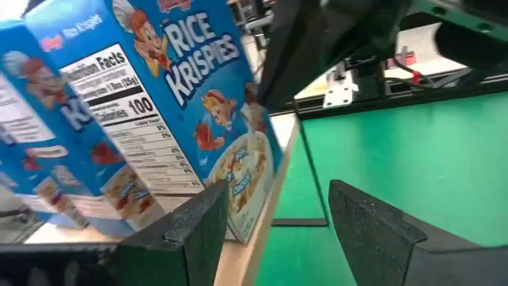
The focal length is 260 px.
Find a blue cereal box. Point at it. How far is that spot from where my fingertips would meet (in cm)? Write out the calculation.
Where the fingertips would meet: at (280, 190), depth ≈ 11.0 cm
Blue cereal box: at (148, 56), depth ≈ 8.5 cm
Forward = object depth - fingertip depth = 8.5 - 11.0 = -2.5 cm
Right of the fingertips ≈ -4.6 cm
Down from the fingertips ≈ -4.9 cm
Distance = √(forward² + right² + down²) = √((-2.5)² + (-4.6)² + (-4.9)²) = 7.2 cm
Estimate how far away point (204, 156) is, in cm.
10.4
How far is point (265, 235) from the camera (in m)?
0.137
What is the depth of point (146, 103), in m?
0.090
